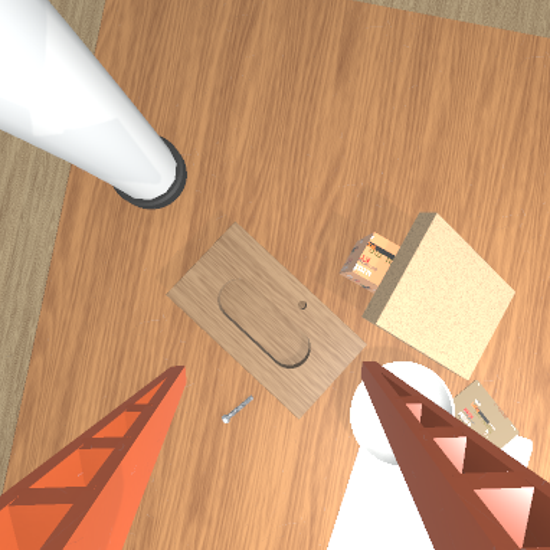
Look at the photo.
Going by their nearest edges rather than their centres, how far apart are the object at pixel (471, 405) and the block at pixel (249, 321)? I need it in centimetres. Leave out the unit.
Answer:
13.9
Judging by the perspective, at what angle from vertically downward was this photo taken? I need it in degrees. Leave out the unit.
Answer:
2
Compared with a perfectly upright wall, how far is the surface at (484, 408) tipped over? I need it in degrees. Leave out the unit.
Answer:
90
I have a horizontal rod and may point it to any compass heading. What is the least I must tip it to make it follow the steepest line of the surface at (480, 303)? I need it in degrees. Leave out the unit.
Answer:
27
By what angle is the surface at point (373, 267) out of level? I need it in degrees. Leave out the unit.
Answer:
0
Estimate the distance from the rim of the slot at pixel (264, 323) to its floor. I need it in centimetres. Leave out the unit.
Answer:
1.7
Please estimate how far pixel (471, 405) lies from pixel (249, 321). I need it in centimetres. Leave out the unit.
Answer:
29.9
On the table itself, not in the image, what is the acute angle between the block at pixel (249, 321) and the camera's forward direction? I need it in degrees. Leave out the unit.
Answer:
48
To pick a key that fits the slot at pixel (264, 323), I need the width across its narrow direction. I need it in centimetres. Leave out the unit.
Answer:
4.6
